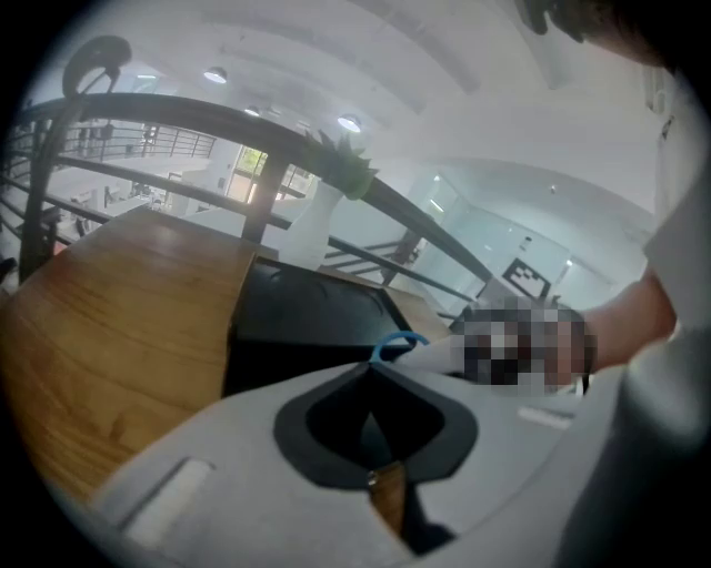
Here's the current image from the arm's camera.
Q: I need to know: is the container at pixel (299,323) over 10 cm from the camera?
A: Yes.
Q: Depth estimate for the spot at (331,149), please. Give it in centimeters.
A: 24.4 cm.
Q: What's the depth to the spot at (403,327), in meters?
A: 0.275 m.
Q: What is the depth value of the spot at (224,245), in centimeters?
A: 29.8 cm.
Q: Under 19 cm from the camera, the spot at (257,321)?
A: Yes.
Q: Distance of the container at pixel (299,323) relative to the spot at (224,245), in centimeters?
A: 29.1 cm.
